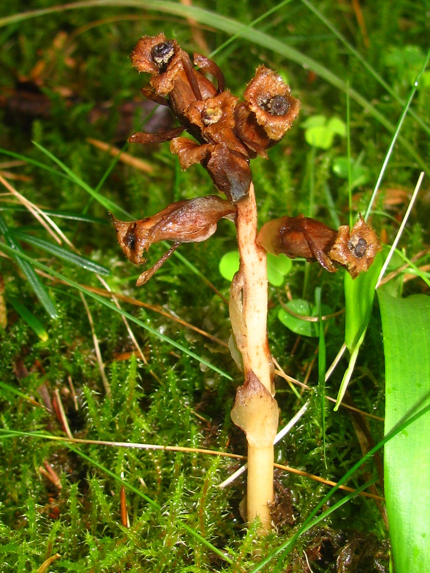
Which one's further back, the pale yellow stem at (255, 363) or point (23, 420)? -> Point (23, 420) is further.
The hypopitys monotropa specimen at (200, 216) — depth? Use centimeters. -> About 14.3 cm.
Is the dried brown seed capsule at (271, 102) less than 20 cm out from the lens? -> yes
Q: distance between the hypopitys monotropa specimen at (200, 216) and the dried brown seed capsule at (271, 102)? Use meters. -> Around 0.023 m, point to point.
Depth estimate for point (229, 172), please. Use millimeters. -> Its depth is about 135 mm.
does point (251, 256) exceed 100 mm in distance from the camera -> yes
